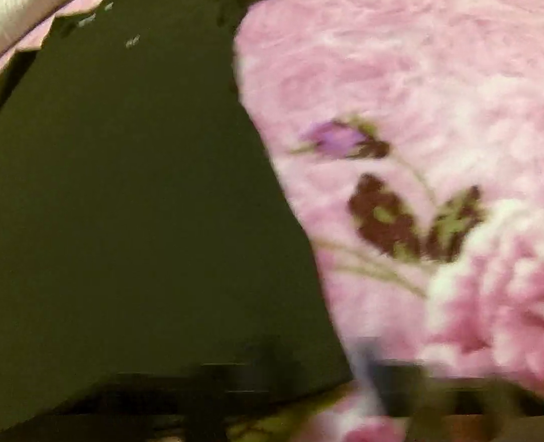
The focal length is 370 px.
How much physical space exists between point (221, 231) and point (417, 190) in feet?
0.341

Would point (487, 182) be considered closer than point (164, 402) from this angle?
No

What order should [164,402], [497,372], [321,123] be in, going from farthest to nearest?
[321,123] > [497,372] > [164,402]

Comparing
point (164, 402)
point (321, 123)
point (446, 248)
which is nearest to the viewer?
point (164, 402)

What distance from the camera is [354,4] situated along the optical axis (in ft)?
0.941

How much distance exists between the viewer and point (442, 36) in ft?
0.761

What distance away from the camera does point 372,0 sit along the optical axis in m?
0.283

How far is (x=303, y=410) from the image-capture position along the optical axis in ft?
0.455

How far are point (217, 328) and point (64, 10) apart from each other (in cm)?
78.6

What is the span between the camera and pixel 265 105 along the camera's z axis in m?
0.248

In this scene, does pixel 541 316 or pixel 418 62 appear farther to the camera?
pixel 418 62

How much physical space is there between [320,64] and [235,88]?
0.219 feet

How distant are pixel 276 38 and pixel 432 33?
13.0cm

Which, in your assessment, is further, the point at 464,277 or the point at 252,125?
the point at 252,125

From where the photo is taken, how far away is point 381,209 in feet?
0.596

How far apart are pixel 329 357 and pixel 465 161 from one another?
125mm

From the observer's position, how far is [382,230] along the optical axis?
0.176 m

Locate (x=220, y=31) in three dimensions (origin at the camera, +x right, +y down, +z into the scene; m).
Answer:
(-0.052, -0.183, 0.321)

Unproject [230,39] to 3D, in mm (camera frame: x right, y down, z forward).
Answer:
(-41, -168, 311)

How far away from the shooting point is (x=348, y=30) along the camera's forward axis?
267mm

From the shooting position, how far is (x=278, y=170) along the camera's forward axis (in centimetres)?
21.7

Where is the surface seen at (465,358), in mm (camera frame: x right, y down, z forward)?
(83, 59, 135)

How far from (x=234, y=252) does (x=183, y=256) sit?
0.090 feet
